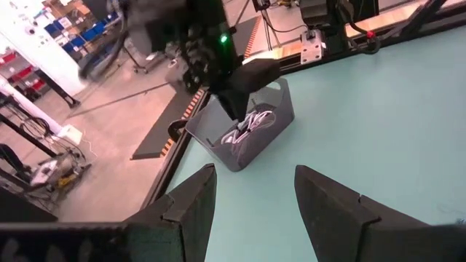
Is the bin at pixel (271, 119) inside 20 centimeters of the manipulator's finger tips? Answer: nope
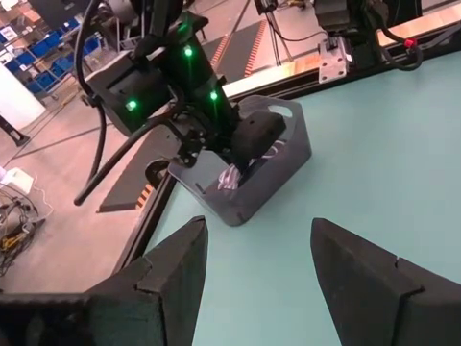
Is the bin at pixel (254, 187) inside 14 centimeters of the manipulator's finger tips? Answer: nope
